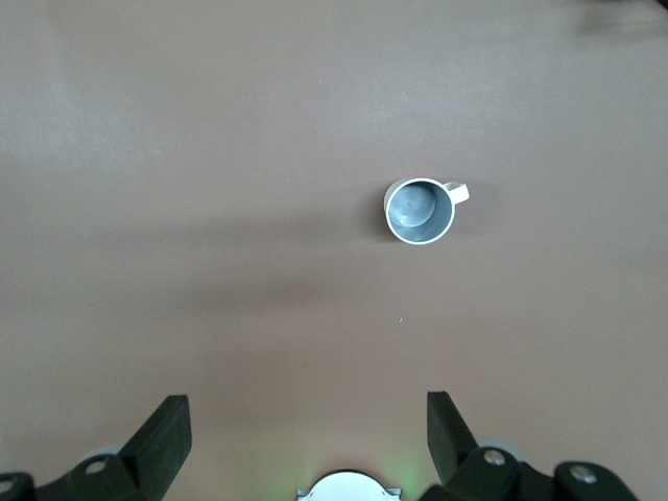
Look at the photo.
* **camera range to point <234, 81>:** 56cm
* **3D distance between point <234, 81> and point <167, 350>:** 44cm
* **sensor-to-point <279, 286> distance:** 63cm
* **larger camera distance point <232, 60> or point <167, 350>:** point <167, 350>
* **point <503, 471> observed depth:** 10cm
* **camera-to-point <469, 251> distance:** 60cm
